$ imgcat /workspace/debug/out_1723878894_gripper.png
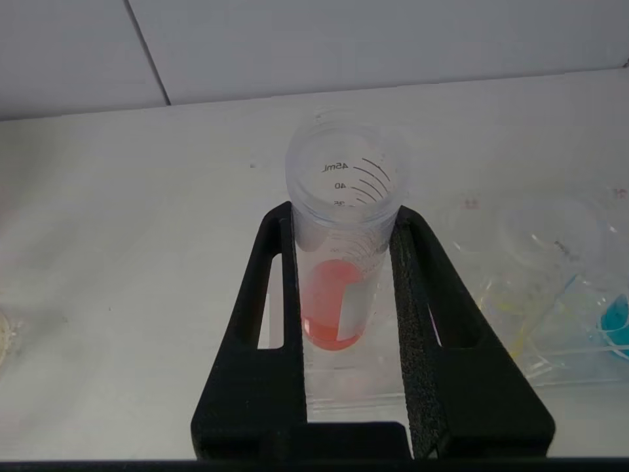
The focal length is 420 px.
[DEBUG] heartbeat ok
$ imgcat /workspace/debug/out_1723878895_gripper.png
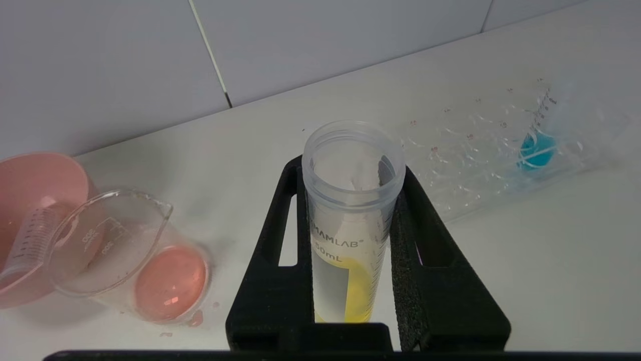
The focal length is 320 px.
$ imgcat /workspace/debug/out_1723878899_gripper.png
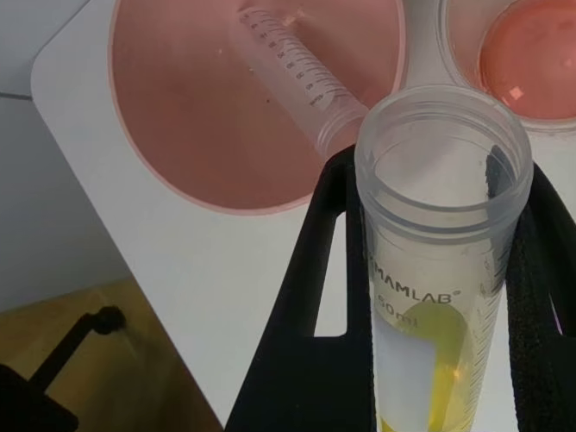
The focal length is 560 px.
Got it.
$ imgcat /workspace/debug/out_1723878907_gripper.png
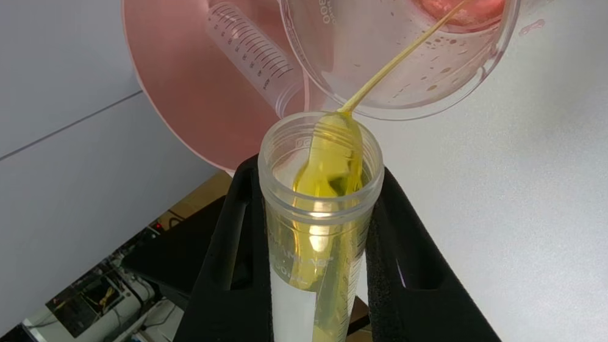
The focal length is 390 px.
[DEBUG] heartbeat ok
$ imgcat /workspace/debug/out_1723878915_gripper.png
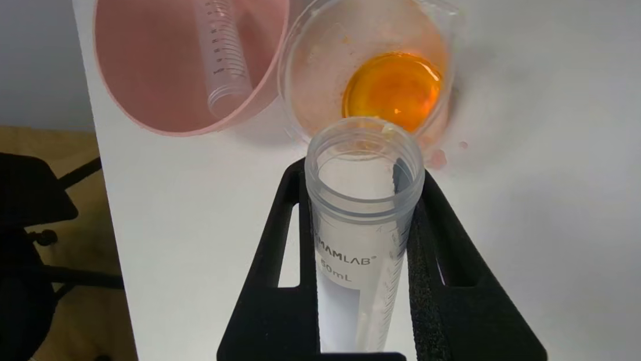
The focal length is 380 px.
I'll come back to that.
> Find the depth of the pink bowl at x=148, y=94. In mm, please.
278 millimeters.
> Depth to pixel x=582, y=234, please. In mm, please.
233 millimeters.
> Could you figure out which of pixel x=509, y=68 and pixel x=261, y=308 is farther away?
Pixel x=509, y=68.
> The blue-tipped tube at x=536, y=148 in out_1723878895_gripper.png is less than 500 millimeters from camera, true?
Yes.
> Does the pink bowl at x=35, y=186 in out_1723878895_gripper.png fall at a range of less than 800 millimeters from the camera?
Yes.
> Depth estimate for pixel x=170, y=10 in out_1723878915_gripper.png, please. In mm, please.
295 millimeters.
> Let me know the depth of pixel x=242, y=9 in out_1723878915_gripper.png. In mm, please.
299 millimeters.
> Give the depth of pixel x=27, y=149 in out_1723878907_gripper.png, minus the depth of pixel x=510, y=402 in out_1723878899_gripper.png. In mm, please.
65 millimeters.
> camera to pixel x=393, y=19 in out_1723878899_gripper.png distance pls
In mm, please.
252 millimeters.
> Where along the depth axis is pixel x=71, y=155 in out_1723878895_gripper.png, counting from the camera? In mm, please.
416 millimeters.
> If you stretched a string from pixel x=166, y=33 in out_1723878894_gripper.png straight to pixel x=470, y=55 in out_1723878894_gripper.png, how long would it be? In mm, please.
249 millimeters.
